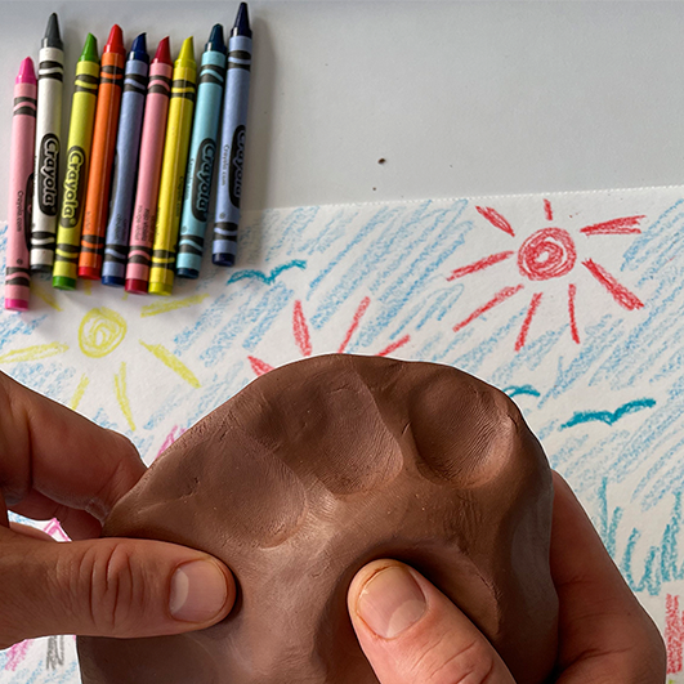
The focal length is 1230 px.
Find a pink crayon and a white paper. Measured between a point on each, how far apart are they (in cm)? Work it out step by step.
Pink crayon: at (148, 171), depth ~ 43.1 cm
White paper: at (401, 294), depth ~ 42.7 cm
Difference in the image plane ~ 9.8 cm
Depth difference = 43.1 - 42.7 = 0.4 cm
Total distance = sqrt(difference in the image plane**2 + depth difference**2) = sqrt(9.8**2 + 0.4**2) = 9.8 cm
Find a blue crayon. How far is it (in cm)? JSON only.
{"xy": [202, 157], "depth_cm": 42.9}
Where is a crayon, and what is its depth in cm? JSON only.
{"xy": [47, 151], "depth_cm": 43.4}
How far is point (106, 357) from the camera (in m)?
0.43
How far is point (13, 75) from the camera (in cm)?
44.5
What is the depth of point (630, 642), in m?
0.30
